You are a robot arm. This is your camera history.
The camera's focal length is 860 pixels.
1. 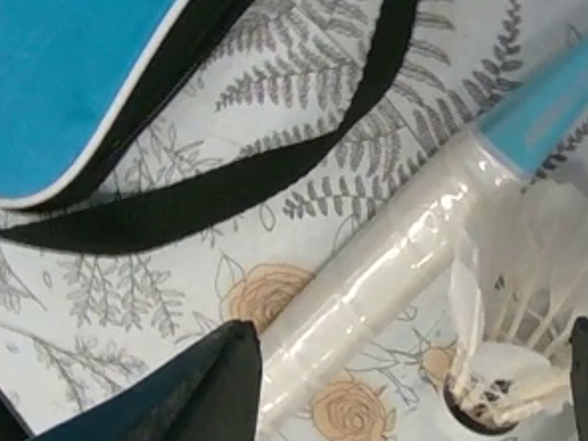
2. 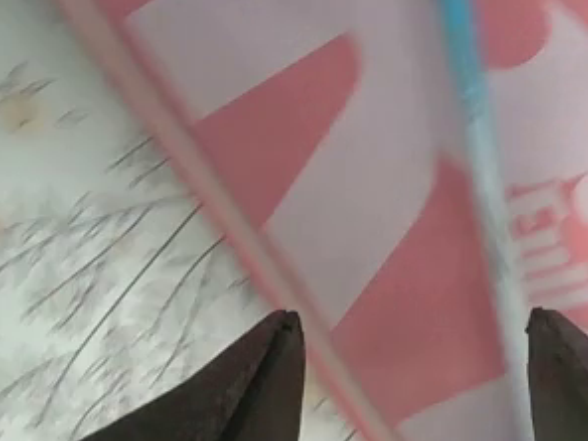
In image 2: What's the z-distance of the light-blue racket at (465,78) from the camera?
18.3 cm

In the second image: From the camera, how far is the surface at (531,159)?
18.5 cm

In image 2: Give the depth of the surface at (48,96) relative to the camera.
21.9 cm

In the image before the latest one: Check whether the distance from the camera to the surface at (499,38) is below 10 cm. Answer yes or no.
no

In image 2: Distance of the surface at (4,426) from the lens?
25.4 cm

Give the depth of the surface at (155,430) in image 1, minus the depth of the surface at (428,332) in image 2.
-11.0 cm

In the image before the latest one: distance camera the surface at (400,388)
28.8 cm

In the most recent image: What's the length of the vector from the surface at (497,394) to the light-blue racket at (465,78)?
7.8 cm

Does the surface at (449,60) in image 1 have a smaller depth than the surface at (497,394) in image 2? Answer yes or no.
no

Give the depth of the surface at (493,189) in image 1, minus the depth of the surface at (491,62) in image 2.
5.2 cm

